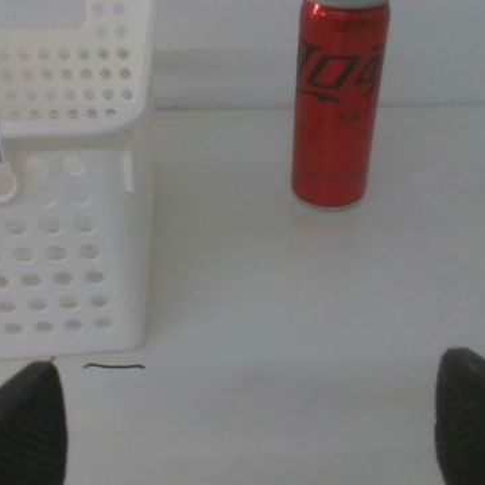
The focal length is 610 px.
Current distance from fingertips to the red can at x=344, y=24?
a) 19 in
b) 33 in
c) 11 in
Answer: c
